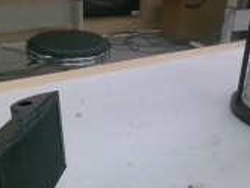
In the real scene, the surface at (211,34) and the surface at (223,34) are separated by 0.42 m, point to point.
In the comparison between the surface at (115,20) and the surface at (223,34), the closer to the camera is the surface at (223,34).
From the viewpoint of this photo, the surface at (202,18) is 2.68 m away.
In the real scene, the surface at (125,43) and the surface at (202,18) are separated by 0.67 m, point to point.
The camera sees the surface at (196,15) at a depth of 2.66 m.
